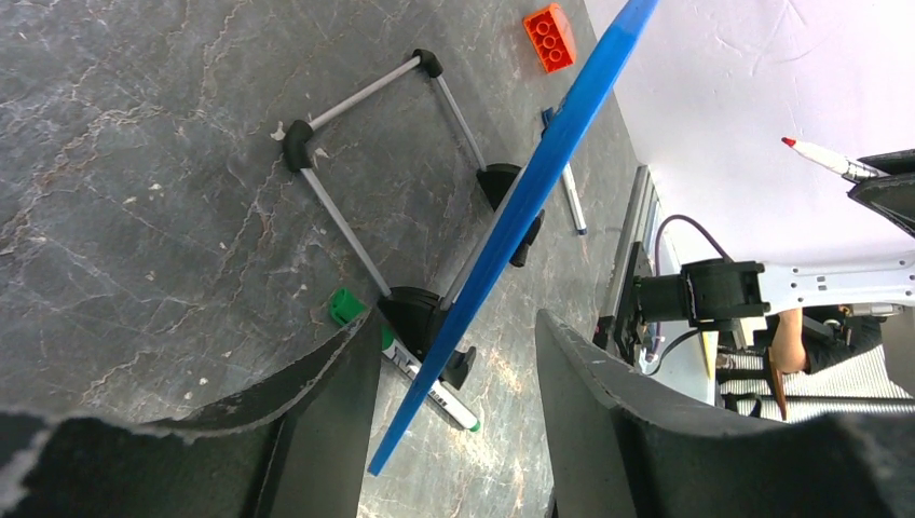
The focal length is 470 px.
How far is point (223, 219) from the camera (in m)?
0.198
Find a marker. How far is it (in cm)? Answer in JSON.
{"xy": [856, 172], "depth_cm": 26.2}
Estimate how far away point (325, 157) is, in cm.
24.7
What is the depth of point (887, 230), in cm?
76.5
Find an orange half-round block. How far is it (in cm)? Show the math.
Position in the image: (547, 27)
Edges: (535, 47), (570, 30)
Span in pixels = sqrt((570 - 535)^2 + (47 - 30)^2) = 39 px
Actual span ≈ 4.0 cm
Distance from the camera = focal length * actual span / span in pixels = 470 * 4.0 / 39 = 48.2 cm
